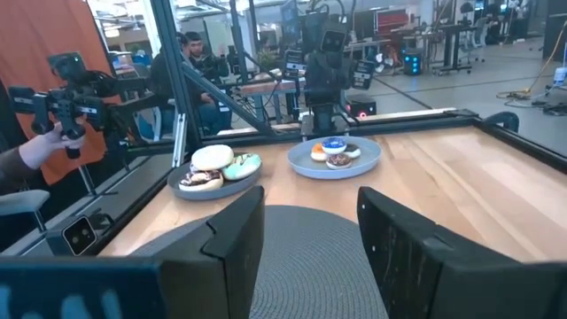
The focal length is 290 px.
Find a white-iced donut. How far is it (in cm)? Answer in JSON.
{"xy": [211, 158], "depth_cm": 56.7}
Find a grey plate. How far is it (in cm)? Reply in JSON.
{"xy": [312, 168], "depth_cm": 57.4}
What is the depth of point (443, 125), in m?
0.710
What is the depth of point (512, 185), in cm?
43.4
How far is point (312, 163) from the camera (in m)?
0.601
